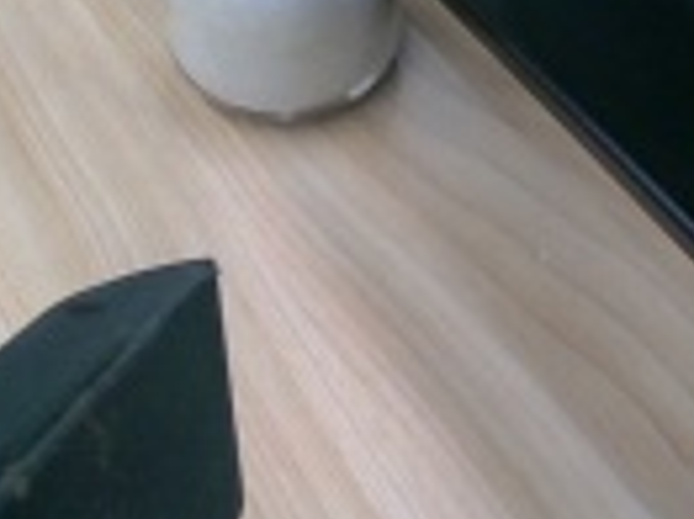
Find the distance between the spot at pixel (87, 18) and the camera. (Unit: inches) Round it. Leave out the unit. 15
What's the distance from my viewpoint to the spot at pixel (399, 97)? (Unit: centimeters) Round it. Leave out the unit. 35
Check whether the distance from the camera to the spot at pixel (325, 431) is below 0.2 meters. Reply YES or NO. NO
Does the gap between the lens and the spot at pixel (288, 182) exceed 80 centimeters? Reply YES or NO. NO
